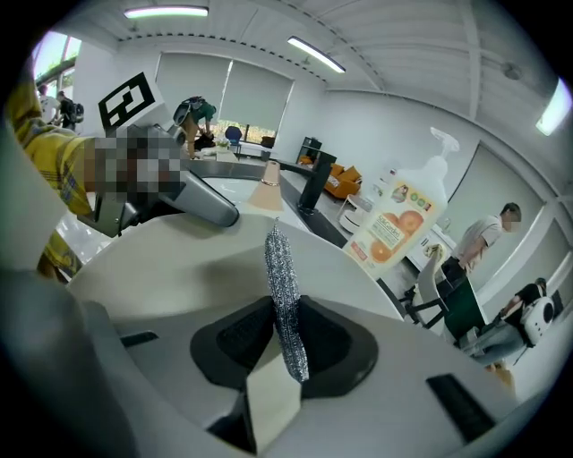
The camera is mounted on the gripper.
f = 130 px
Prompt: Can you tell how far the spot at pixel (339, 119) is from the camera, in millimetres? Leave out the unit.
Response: 2691

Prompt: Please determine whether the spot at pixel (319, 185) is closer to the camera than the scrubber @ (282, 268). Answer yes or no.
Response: No.

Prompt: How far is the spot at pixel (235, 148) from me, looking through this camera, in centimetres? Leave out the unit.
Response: 297

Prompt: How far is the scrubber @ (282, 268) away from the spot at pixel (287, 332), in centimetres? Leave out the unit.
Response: 5

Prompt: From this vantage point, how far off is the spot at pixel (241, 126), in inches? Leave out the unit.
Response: 114

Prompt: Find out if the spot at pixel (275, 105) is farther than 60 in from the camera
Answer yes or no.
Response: Yes.

